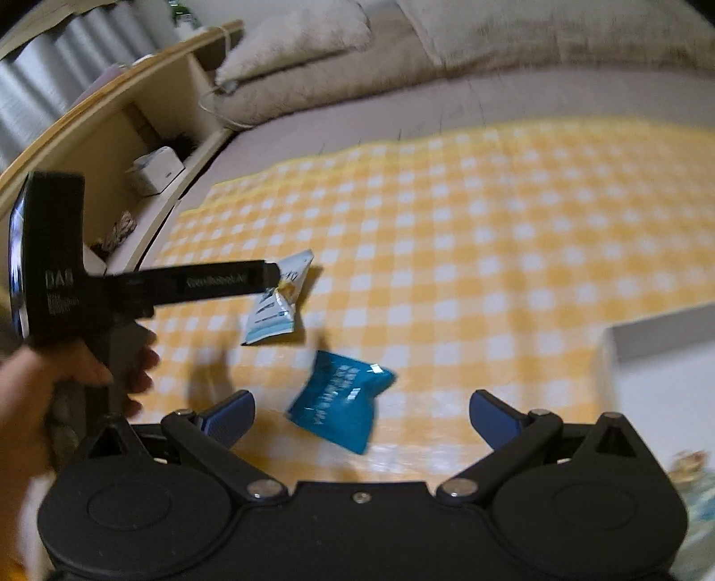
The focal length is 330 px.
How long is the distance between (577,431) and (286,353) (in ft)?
0.812

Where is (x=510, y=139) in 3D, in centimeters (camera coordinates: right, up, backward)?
(18.5, 22.0, -35.7)

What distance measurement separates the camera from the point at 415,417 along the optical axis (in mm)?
220

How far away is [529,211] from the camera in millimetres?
286

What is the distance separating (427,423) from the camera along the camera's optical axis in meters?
0.215

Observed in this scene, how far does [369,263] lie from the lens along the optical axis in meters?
0.322

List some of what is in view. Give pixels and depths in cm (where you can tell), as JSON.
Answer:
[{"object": "white box", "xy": [662, 358]}, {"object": "blue sachet", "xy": [340, 398], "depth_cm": 23.0}]

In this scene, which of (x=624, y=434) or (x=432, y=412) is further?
(x=432, y=412)

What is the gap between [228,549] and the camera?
39 mm

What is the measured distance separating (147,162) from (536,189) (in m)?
0.748

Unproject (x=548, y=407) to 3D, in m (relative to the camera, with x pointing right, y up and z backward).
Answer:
(0.119, -0.063, -0.187)

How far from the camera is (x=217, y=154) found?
690mm

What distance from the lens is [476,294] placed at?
260 millimetres

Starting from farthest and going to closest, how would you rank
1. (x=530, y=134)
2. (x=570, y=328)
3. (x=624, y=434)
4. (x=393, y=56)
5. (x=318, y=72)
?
1. (x=318, y=72)
2. (x=393, y=56)
3. (x=530, y=134)
4. (x=570, y=328)
5. (x=624, y=434)

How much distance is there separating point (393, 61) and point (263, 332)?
0.614 m

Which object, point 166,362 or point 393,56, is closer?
point 166,362

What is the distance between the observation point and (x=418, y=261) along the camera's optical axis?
30.3 centimetres

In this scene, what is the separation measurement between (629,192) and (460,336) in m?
0.245
